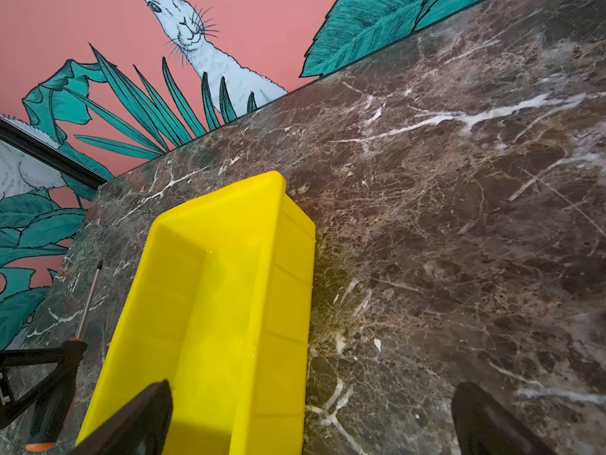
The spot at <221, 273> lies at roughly 12.7 inches from the camera.
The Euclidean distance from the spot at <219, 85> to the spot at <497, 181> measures 16.7 inches.
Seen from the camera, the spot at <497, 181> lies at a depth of 8.1 inches.
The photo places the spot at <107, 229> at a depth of 23.2 inches.
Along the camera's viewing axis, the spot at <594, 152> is 7.1 inches out.
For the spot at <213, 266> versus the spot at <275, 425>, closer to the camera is the spot at <275, 425>.
